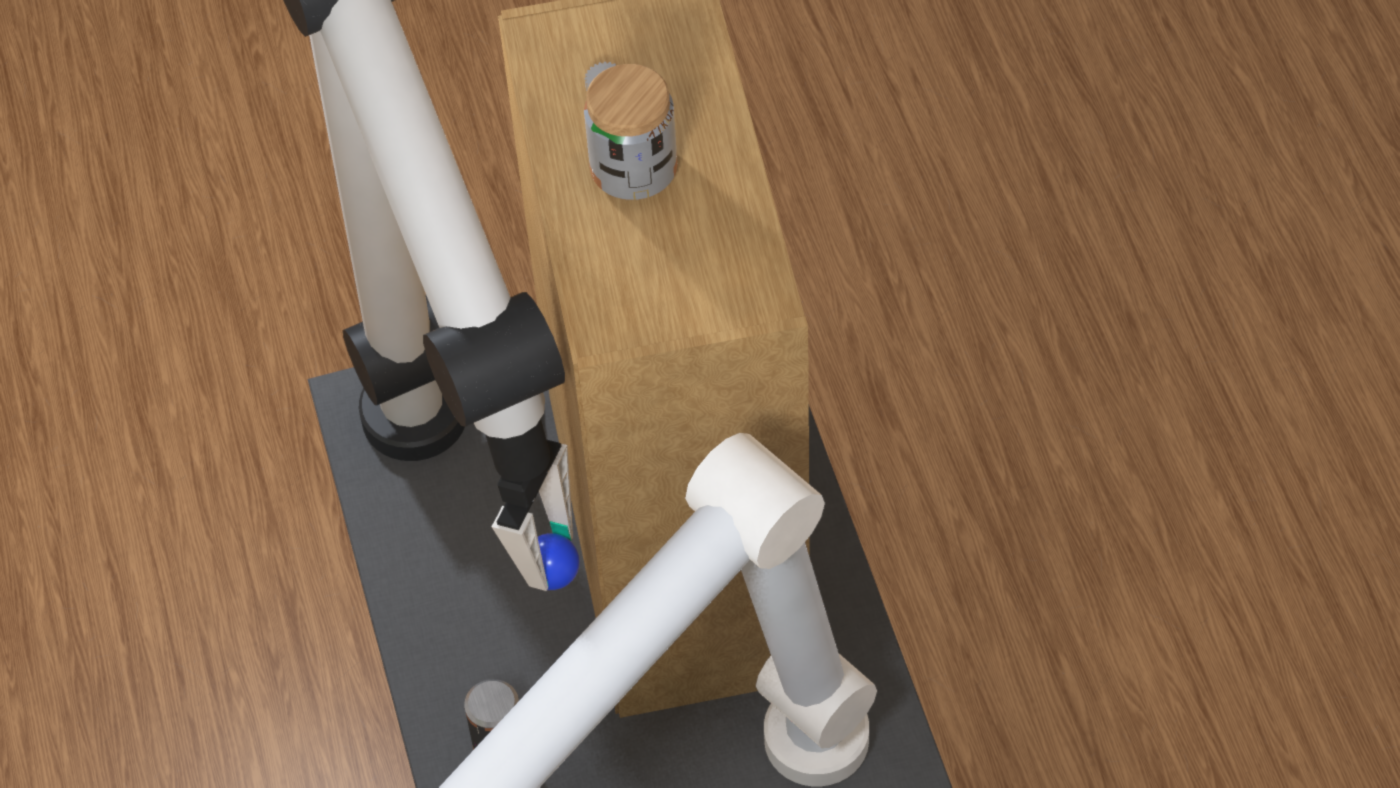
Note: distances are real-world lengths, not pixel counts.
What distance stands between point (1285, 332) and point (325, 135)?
147.0 cm

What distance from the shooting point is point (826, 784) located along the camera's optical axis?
3.04 metres

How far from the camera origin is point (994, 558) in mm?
4195

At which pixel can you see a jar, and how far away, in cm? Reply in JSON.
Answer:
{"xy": [630, 132], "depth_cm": 258.2}

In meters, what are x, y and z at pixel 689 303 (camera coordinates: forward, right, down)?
(2.599, -0.009, -0.077)

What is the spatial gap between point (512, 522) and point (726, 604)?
0.955 feet

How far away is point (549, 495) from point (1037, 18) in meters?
2.12

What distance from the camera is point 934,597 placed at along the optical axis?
416.5cm

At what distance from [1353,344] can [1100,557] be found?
0.52 m

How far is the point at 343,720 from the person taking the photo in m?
4.09

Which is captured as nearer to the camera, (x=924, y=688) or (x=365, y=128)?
(x=365, y=128)

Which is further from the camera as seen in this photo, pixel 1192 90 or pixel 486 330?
pixel 1192 90

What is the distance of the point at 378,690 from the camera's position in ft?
13.50

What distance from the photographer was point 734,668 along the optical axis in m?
3.05

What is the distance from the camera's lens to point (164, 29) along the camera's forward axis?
4.78m

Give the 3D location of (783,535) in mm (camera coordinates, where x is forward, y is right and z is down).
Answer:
(2565, 70, 119)

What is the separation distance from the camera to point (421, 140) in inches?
102.49

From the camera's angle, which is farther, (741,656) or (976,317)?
(976,317)
